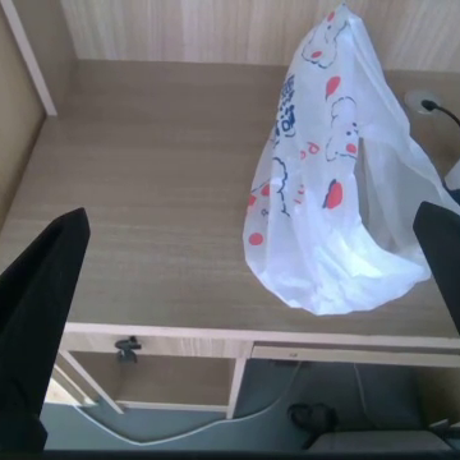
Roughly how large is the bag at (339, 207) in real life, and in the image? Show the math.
Actual size ≈ 27.0 cm
Endpoints: (280, 96), (389, 300)
Size in the image = √((389 − 280)² + (300 − 96)²) = 231 px
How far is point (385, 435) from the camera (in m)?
1.048
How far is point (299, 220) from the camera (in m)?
0.446
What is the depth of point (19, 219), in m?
0.538
